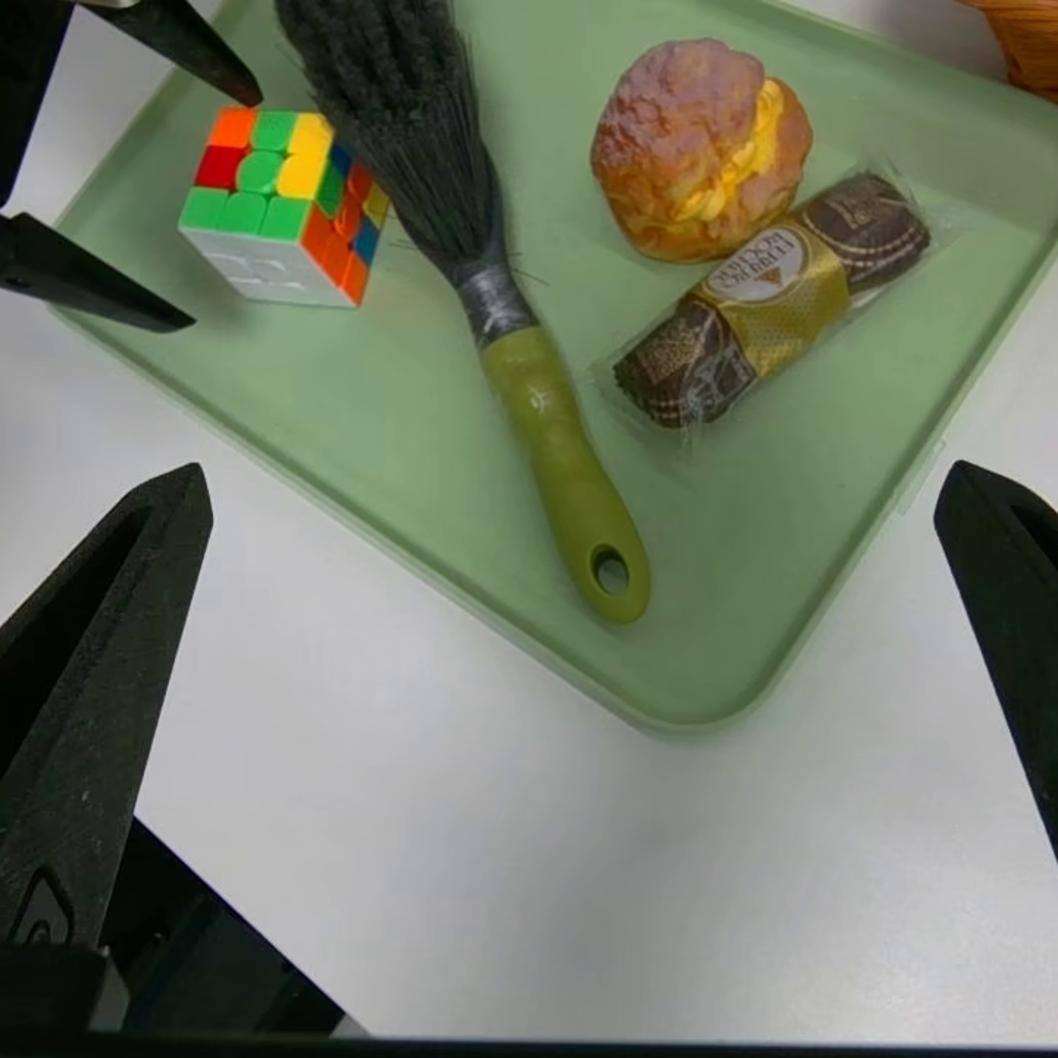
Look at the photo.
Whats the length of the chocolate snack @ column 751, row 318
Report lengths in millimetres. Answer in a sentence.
The physical length of the chocolate snack @ column 751, row 318 comes to roughly 115 millimetres.
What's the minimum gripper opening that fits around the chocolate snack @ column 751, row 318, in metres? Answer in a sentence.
Width-wise, the chocolate snack @ column 751, row 318 comes in at 0.041 metres.
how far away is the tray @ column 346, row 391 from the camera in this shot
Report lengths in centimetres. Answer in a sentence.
The distance between the lens and the tray @ column 346, row 391 is 39.3 centimetres.
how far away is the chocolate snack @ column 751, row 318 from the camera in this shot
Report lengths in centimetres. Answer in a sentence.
In camera coordinates, the chocolate snack @ column 751, row 318 has a depth of 32.3 centimetres.
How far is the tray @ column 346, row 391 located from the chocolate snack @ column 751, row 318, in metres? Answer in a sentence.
The chocolate snack @ column 751, row 318 lies at a distance from the tray @ column 346, row 391 of about 0.164 metres.
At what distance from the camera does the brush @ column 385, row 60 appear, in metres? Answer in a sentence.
Relative to the camera, the brush @ column 385, row 60 sits at a depth of 0.333 metres.
